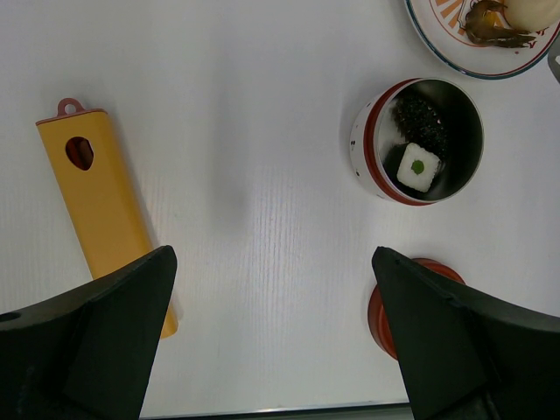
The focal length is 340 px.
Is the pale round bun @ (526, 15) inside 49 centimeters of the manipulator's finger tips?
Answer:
Yes
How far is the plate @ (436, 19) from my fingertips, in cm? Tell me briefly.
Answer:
About 33.0 centimeters.
